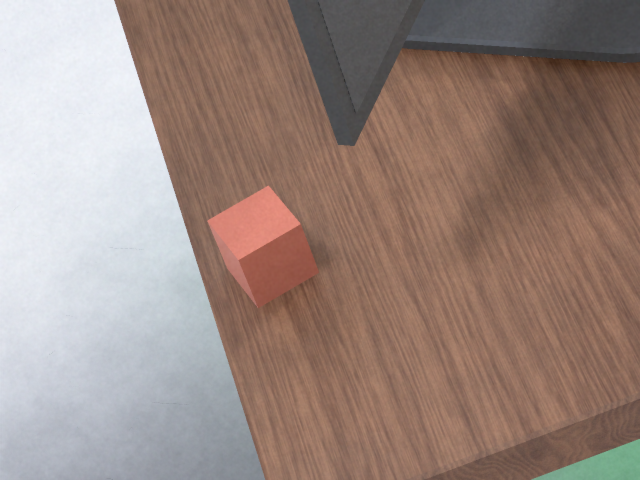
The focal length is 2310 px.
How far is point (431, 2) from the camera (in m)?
1.22
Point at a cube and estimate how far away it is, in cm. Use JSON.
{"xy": [263, 246], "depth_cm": 108.9}
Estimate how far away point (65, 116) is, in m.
2.64
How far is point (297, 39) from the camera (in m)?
1.24
